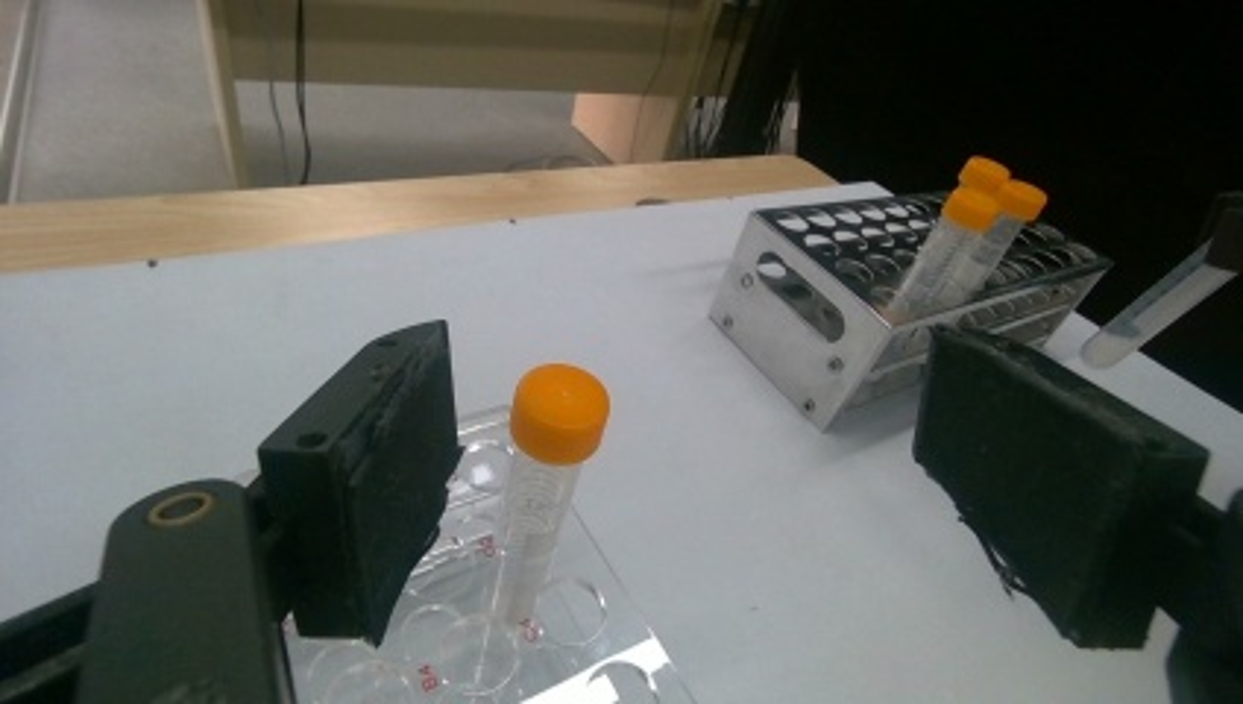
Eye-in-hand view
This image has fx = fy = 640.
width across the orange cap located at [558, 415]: 19 millimetres.
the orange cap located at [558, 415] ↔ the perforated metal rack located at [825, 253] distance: 237 millimetres.
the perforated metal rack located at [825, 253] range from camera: 327 millimetres.
